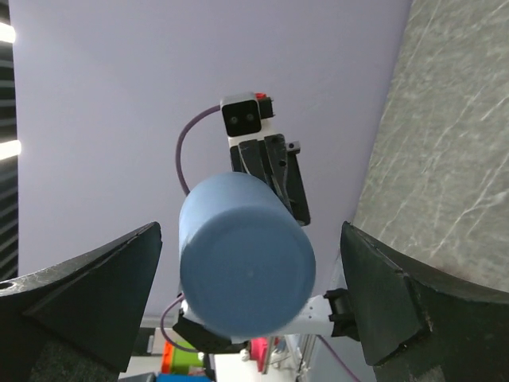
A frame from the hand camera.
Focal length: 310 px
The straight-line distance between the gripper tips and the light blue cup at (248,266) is 2 cm.
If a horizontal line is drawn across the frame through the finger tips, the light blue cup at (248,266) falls below it.
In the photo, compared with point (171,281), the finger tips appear higher.
